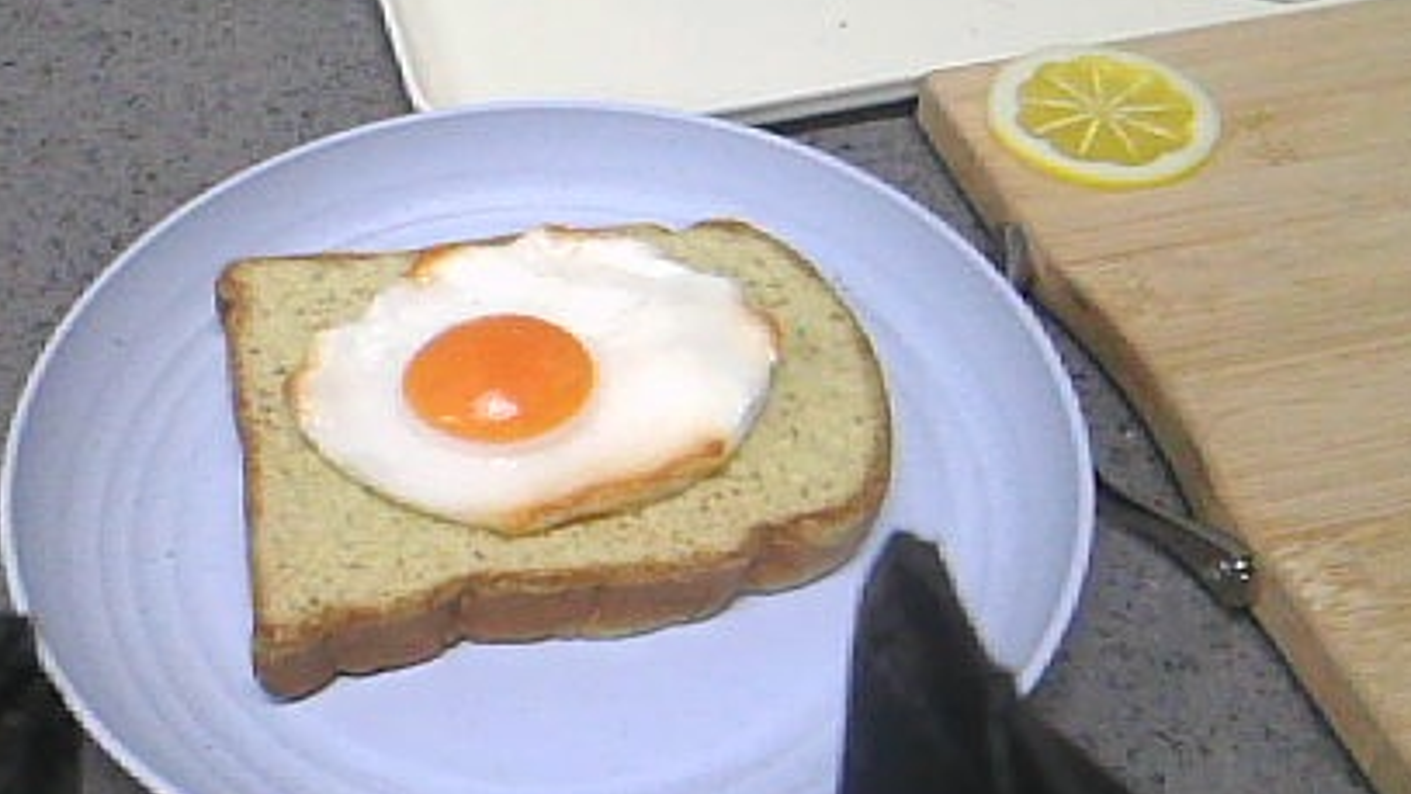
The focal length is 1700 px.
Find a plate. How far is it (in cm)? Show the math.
Pixel: (653, 771)
Edges: (1, 511), (1090, 511)
Size in pixels = 1090 - 1 = 1089 px
Physical size ~ 21.9 cm
Depth = focal length * physical size / size in pixels = 1700 * 21.9 / 1089 = 34.2 cm
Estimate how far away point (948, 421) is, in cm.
38.2
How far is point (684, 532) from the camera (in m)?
0.347
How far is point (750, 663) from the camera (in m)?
0.349
